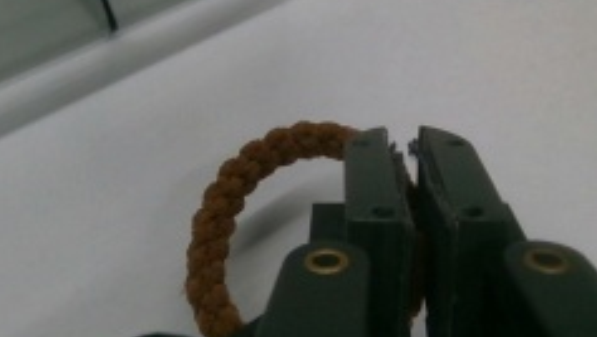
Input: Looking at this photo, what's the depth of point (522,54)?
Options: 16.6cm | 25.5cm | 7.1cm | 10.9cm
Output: 16.6cm
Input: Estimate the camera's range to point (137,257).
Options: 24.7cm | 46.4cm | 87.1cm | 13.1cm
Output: 13.1cm
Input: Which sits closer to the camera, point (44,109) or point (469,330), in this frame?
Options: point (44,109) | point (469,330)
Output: point (469,330)
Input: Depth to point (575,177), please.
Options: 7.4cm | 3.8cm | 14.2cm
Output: 14.2cm
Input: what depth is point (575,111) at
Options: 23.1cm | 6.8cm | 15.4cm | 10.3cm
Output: 15.4cm
